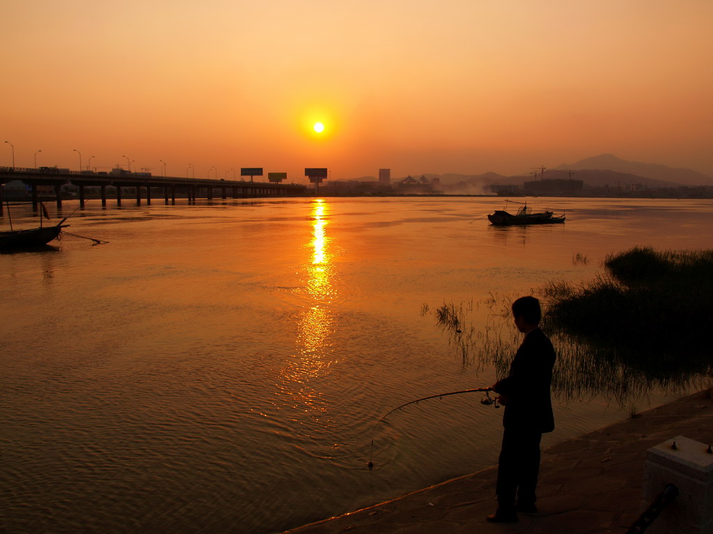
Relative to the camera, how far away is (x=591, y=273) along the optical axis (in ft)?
84.9

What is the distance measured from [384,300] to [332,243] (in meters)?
22.4

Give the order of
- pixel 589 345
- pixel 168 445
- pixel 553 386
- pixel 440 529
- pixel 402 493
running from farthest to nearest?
pixel 589 345, pixel 553 386, pixel 168 445, pixel 402 493, pixel 440 529

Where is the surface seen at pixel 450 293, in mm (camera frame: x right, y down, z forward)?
(3692, 1029, 21000)

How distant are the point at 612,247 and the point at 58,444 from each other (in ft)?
124

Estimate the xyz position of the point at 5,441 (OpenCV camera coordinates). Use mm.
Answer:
(-5523, 2753, 8375)

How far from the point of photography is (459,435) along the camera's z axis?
8.63 metres

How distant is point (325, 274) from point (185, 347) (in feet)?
41.4

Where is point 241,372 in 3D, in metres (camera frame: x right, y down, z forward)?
(-2.52, 2.31, 11.64)

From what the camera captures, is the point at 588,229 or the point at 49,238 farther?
the point at 588,229

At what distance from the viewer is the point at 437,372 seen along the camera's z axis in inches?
461

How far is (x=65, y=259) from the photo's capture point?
102 ft

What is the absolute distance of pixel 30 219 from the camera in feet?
225

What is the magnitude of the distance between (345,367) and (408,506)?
19.6 feet

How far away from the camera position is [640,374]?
11.4m

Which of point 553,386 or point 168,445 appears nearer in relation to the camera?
point 168,445

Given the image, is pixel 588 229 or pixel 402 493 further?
pixel 588 229

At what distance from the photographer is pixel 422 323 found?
16094 millimetres

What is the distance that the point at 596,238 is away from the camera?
153 ft

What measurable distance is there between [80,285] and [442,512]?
21.1 m

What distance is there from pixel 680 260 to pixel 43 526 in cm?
2761

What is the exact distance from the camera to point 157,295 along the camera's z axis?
66.0 ft

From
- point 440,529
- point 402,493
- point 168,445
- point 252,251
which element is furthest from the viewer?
point 252,251
